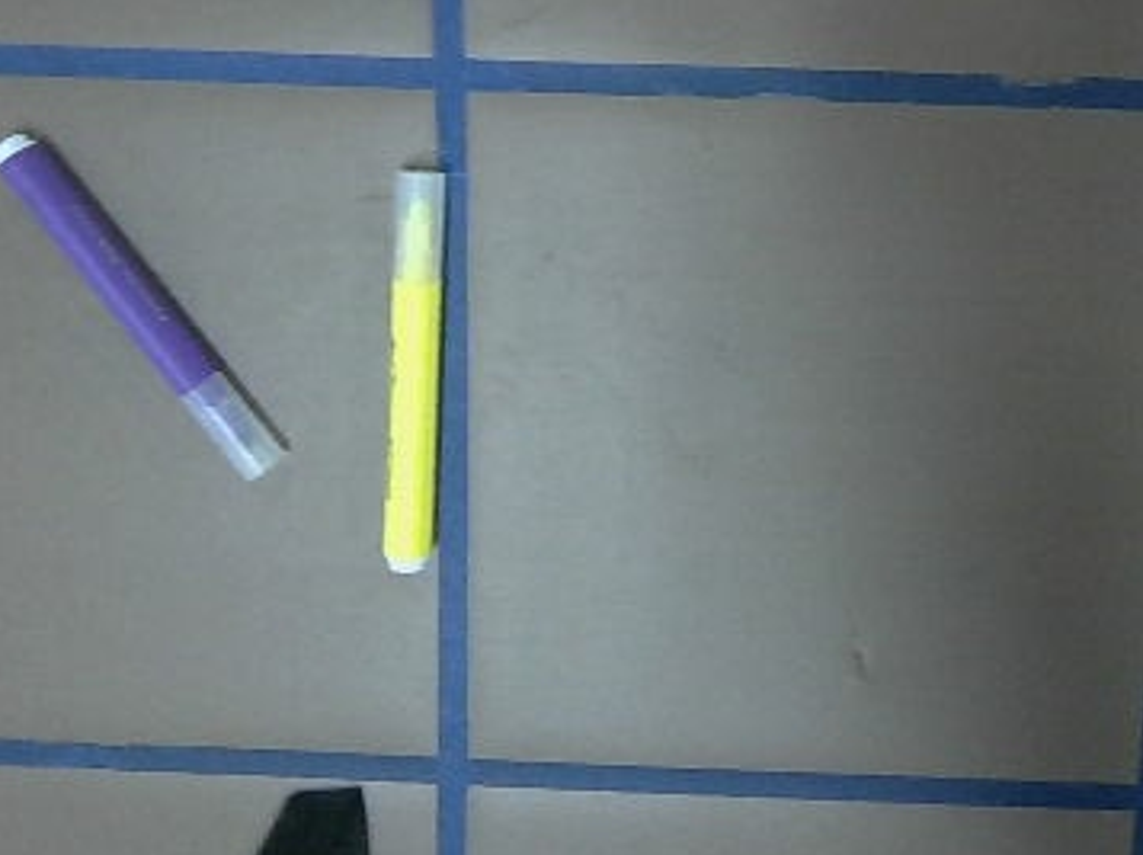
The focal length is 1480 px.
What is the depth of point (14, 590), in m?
0.505
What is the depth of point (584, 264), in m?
0.485
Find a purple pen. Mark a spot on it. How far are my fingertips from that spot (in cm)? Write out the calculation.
Where the fingertips would meet: pixel (812, 813), depth ~ 16.0 cm
Purple pen: pixel (30, 164), depth ~ 47.2 cm
Ahead = object depth - fingertip depth = 47.2 - 16.0 = 31.2 cm
Right of the fingertips ~ -22.4 cm
Down from the fingertips ~ -9.4 cm
Distance = sqrt(ahead**2 + right**2 + down**2) = sqrt(31.2**2 + (-22.4)**2 + (-9.4)**2) = 39.5 cm
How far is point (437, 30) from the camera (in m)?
0.473
